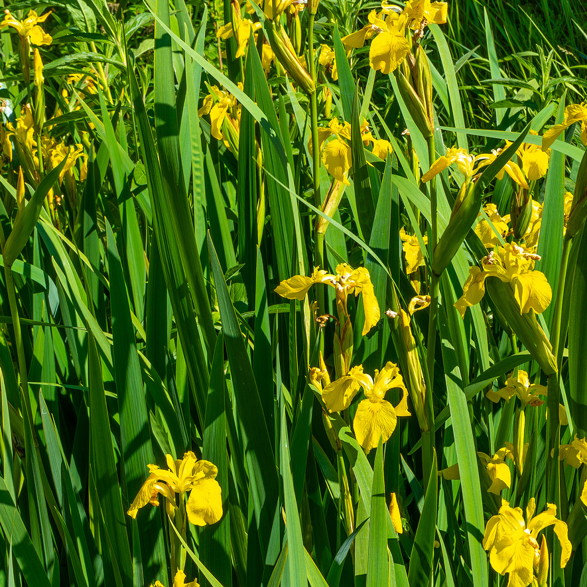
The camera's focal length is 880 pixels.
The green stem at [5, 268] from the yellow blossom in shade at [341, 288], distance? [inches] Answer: ~13.8 inches
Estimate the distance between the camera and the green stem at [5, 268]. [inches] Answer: ~34.8 inches
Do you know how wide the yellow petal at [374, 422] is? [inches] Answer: ~1.4 inches
